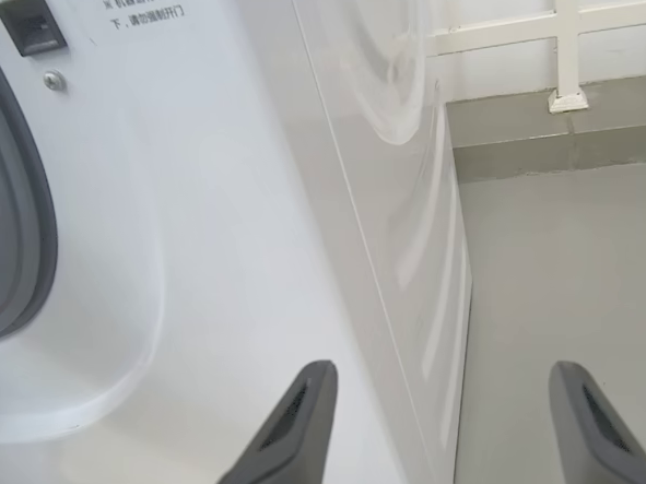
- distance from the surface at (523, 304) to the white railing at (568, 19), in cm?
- 54.5 cm
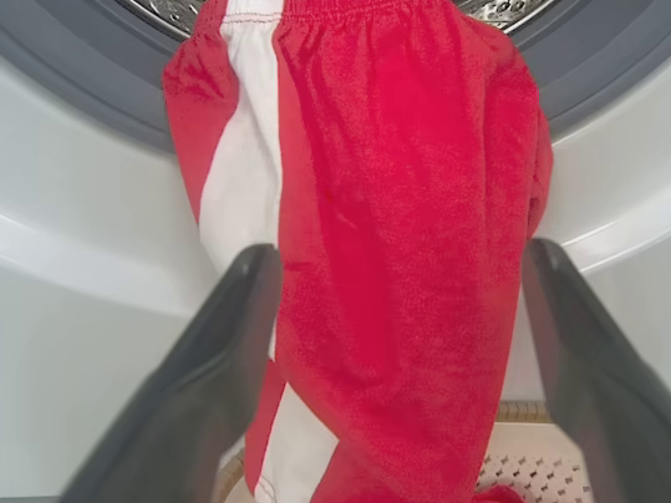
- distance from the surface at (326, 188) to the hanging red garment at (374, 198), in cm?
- 1.9 cm
